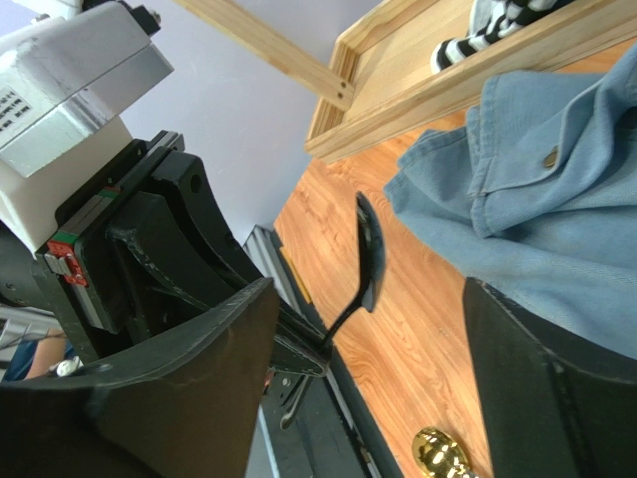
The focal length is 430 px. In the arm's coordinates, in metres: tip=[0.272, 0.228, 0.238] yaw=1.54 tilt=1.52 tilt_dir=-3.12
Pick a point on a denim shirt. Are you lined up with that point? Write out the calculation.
Denim shirt: pixel (595, 200)
Going straight down, the gripper lands at: (615, 399)
Error right in the image ≈ 0.037 m, after correcting for the viewing angle (in raw pixels, the point is left of the landing spot)
Error up in the image ≈ 0.130 m
Image right, in the arm's axes = (cos(yaw), sin(yaw)) = (cos(1.54), sin(1.54)) = (0.031, 1.000)
Image up, in the arm's axes = (-sin(yaw), cos(yaw)) = (-1.000, 0.031)
Move = error right · image right + error up · image up = 0.037 · (0.031, 1.000) + 0.130 · (-1.000, 0.031) = (-0.129, 0.041) m
Target = tip + move = (0.272, 0.228) + (-0.129, 0.041) = (0.143, 0.269) m
Length of the move = √((-0.129)² + 0.041²) = 0.135 m
Lined up (within 0.02 m)? 0.135 ≥ 0.02, so no
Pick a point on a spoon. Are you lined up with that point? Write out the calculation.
Spoon: pixel (442, 460)
Going straight down, the gripper lands at: (615, 399)
Error right in the image ≈ -0.141 m
Error up in the image ≈ -0.020 m
Image right, in the arm's axes = (cos(yaw), sin(yaw)) = (cos(1.54), sin(1.54)) = (0.031, 1.000)
Image up, in the arm's axes = (-sin(yaw), cos(yaw)) = (-1.000, 0.031)
Move = error right · image right + error up · image up = -0.141 · (0.031, 1.000) + (-0.020) · (-1.000, 0.031) = (0.016, -0.142) m
Target = tip + move = (0.272, 0.228) + (0.016, -0.142) = (0.288, 0.086) m
Length of the move = √(0.016² + (-0.142)²) = 0.143 m
Lined up (within 0.02 m)? 0.143 ≥ 0.02, so no
